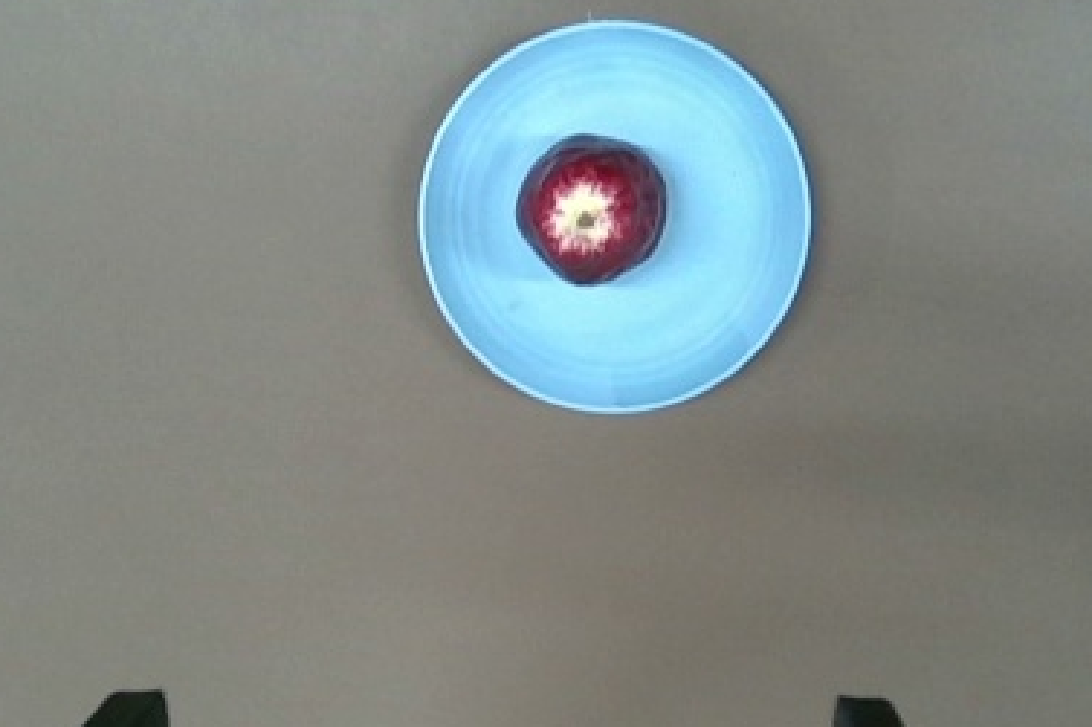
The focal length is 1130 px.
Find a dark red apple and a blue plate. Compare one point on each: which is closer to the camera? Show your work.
Dark red apple: pixel (592, 204), depth ≈ 50.9 cm
Blue plate: pixel (635, 343), depth ≈ 59.6 cm
Compare the depths: 50.9 < 59.6
Answer: dark red apple
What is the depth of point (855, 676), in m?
0.644
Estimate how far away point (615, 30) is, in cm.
55.6
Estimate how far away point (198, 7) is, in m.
0.581
